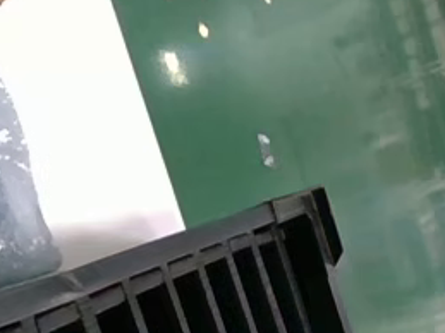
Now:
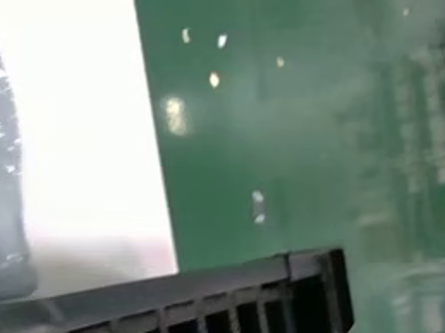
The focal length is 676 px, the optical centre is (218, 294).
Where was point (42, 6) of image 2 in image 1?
[25, 13]
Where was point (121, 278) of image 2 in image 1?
[129, 244]
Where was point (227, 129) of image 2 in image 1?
[224, 77]
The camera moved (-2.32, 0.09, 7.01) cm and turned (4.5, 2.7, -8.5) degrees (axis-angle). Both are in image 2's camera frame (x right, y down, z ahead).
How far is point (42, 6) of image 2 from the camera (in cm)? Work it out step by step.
In image 1: (25, 13)
Lens distortion: small
Corrected for the turn = (25, 13) rotated by (-4.5, -2.7, 8.5) degrees = (36, 43)
Shift in y = 43 − 6 = 37 px
Pixels from centre = 43 − 294 = -251 px
Depth = (focal length × move down − pixels from centre × move ahead) / shift = (676 × 0.09 − (-251) × 7.01) / 37 = (60.84 − (-1759.51)) / 37 = 1820.35 / 37 = 49.2 cm
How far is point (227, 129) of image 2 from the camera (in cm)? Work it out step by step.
In image 1: (224, 77)
Lens distortion: small
Corrected for the turn = (224, 77) rotated by (-4.5, -2.7, 8.5) degrees = (220, 135)
Shift in x = 220 − 227 = -7 px, too small to triangulate
Estimated depth ≈ 232.2 cm
